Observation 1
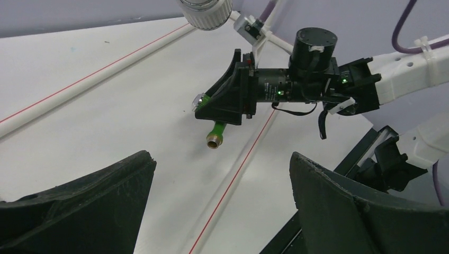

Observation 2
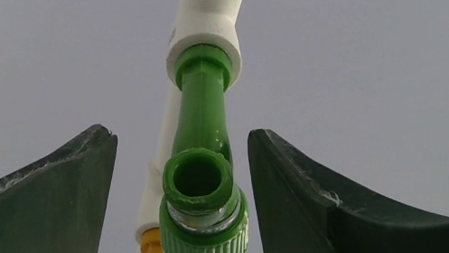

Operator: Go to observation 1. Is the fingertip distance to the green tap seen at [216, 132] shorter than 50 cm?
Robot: Yes.
